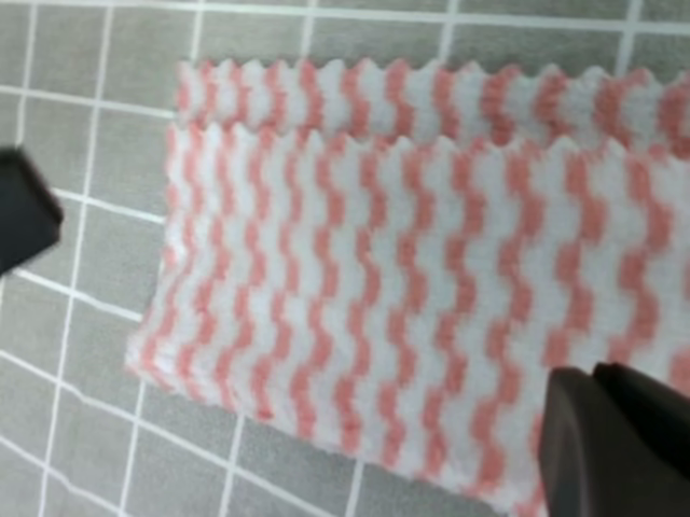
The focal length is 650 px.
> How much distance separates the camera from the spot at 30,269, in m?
0.286
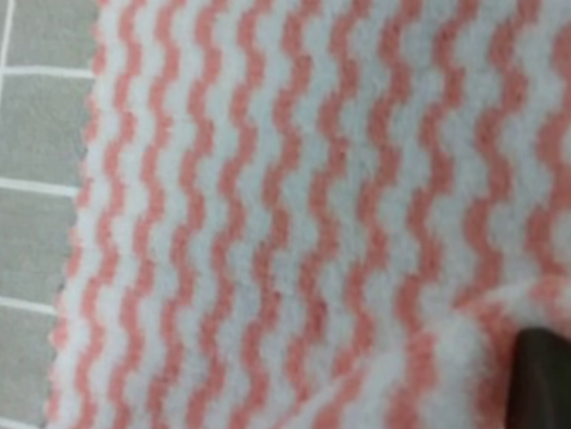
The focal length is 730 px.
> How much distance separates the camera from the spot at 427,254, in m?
0.185
